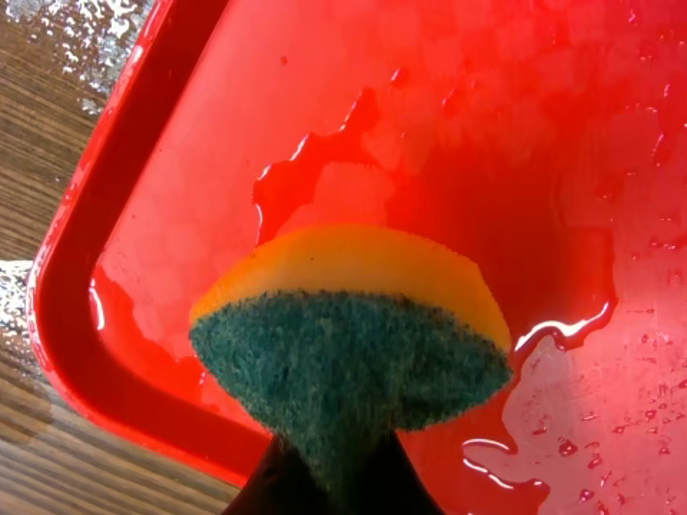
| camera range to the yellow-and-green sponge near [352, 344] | 7.4 centimeters |
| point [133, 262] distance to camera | 16.1 centimeters |
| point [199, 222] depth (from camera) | 16.0 centimeters |
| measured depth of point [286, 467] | 6.6 centimeters |
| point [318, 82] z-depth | 15.2 centimeters |
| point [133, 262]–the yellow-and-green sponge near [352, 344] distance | 11.5 centimeters |
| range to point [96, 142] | 13.6 centimeters |
